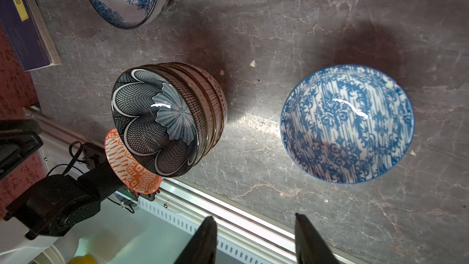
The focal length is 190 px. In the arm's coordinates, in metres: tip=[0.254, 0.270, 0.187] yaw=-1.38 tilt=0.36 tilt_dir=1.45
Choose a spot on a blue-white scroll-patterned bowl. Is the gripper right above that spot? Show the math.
Blue-white scroll-patterned bowl: pixel (347, 119)
Where the gripper would land: (294, 126)
Gap right in the picture ≈ 0.058 m
Gap up in the picture ≈ 0.005 m
Picture right, in the arm's axes = (cos(yaw), sin(yaw)) = (cos(-1.38), sin(-1.38)) = (0.190, -0.982)
Picture up, in the arm's axes = (-sin(yaw), cos(yaw)) = (0.982, 0.190)
Move = gap right * picture right + gap up * picture up = 0.058 * (0.190, -0.982) + 0.005 * (0.982, 0.190) = (0.016, -0.056) m
New position = tip + move = (0.254, 0.270) + (0.016, -0.056) = (0.270, 0.214) m
Length of the move = sqrt(0.016^2 + (-0.056)^2) = 0.058 m
Lined up (within 0.02 m)? 0.058 >= 0.02, so no
